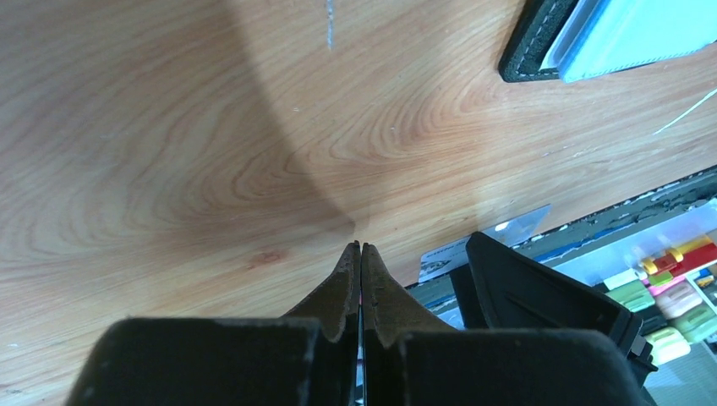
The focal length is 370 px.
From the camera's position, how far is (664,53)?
0.336 ft

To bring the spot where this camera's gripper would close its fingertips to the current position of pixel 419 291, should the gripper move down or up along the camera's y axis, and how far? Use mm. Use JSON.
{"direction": "down", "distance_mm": 47}

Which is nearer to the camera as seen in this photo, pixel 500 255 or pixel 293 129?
pixel 293 129

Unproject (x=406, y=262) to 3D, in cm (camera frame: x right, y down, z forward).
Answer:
(2.4, 3.2, 21.2)

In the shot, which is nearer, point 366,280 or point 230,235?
point 366,280

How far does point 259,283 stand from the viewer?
16.4 centimetres

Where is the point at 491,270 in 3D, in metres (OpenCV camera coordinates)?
(0.069, 0.035, 0.199)

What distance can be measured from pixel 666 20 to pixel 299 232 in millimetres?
124

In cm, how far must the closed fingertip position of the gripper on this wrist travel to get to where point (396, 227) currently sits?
2.5

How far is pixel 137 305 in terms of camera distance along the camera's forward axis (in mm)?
140

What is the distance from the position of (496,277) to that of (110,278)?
0.571 ft

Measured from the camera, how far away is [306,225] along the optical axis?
13.6cm

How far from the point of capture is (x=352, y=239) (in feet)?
0.524

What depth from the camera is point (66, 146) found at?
0.243 ft

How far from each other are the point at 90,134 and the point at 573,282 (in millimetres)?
201

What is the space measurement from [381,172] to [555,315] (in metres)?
0.126

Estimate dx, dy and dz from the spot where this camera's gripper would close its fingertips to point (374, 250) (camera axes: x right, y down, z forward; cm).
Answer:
(0.5, -0.2, -1.9)

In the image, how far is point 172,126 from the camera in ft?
0.261

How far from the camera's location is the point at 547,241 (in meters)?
0.295

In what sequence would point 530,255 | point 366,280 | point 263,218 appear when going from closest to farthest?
point 366,280 < point 263,218 < point 530,255

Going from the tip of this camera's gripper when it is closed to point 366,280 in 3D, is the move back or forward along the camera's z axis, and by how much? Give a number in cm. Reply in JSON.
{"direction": "back", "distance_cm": 4.8}

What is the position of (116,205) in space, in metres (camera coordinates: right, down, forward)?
(-0.064, 0.000, 0.093)

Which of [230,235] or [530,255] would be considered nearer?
[230,235]

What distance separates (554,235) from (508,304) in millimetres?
124

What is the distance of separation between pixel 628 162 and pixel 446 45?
0.586 feet

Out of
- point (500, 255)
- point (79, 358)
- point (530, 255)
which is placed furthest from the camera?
point (530, 255)

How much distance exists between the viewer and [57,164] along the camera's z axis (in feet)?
0.252
